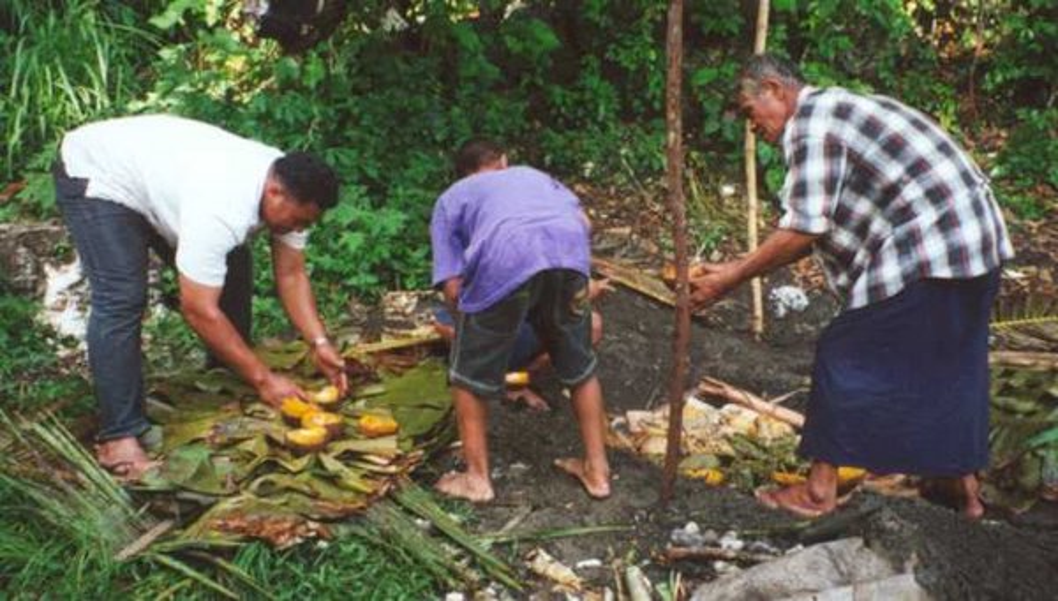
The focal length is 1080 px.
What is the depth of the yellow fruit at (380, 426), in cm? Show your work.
Opposite edges: (357, 425), (399, 425)
True span ≈ 16.1 cm
Apparent span = 399 - 357 = 42 px
Depth = focal length * true span / apparent span = 1080 * 16.1 / 42 = 414.0 cm
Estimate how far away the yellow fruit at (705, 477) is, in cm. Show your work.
Opposite edges: (685, 475), (725, 475)
True span ≈ 16.3 cm
Apparent span = 725 - 685 = 40 px
Depth = focal length * true span / apparent span = 1080 * 16.3 / 40 = 440.1 cm
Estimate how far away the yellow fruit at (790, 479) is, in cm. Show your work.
Opposite edges: (771, 477), (804, 477)
True span ≈ 13.2 cm
Apparent span = 804 - 771 = 33 px
Depth = focal length * true span / apparent span = 1080 * 13.2 / 33 = 432.0 cm
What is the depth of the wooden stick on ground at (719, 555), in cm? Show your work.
Opposite edges: (663, 552), (774, 557)
True span ≈ 37.2 cm
Apparent span = sqrt((774 - 663)^2 + (557 - 552)^2) = 111 px
Depth = focal length * true span / apparent span = 1080 * 37.2 / 111 = 361.9 cm
